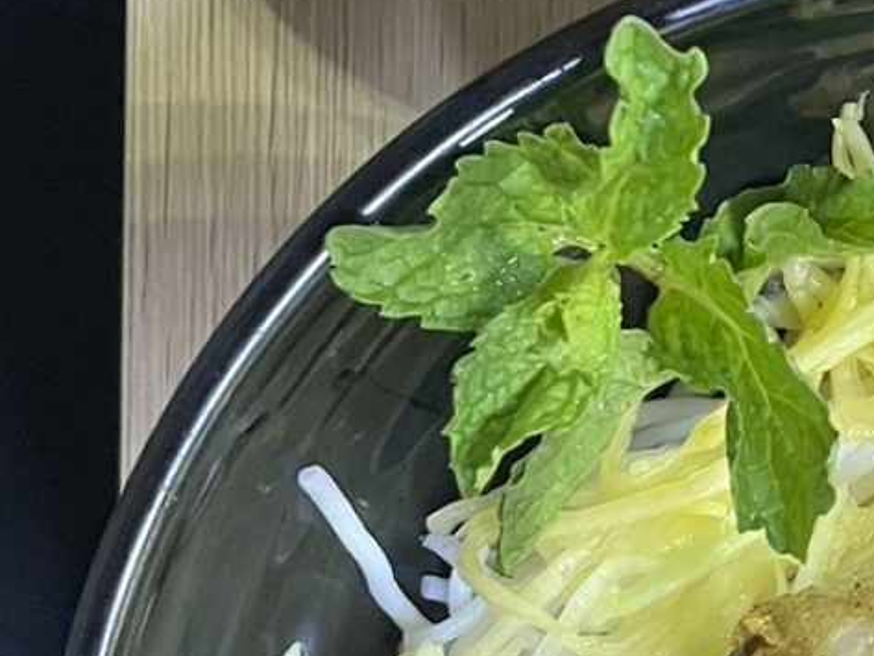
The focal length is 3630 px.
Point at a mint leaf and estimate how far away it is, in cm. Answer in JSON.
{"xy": [752, 390], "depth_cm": 36.9}
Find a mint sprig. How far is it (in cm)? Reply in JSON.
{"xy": [570, 294], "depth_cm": 36.5}
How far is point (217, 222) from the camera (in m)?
0.432
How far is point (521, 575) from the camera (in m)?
0.404
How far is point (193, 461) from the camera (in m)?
0.360
